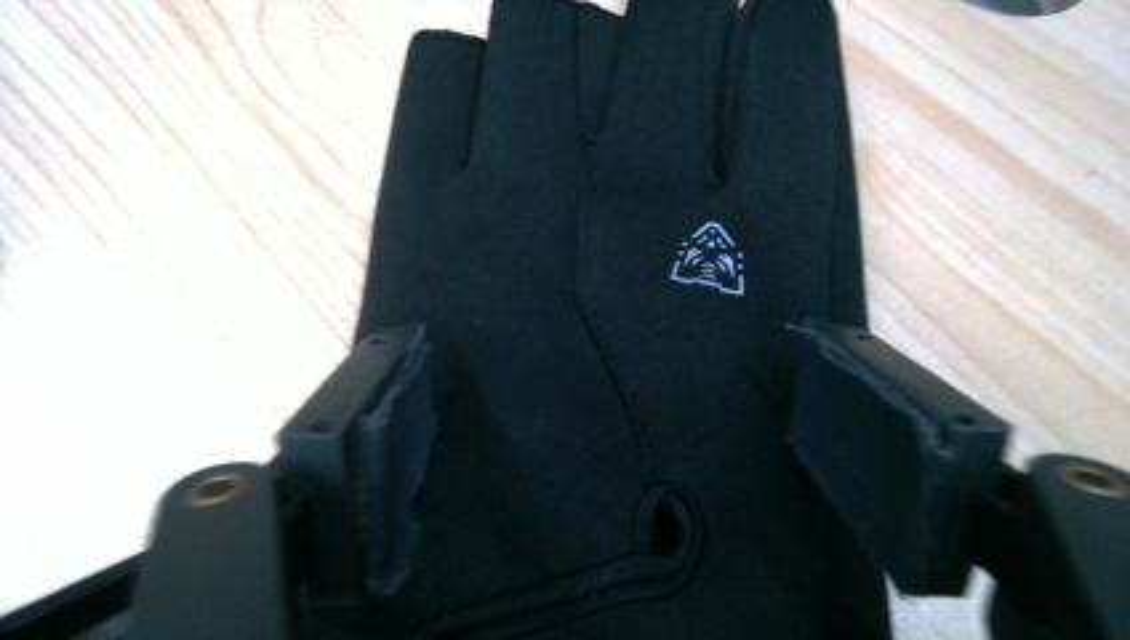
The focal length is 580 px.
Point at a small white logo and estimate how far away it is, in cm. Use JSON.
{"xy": [707, 260], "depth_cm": 10.1}
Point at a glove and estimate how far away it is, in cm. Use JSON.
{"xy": [614, 225], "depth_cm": 10.4}
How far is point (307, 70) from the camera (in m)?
0.141
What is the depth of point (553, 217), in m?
0.105
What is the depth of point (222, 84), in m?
0.139
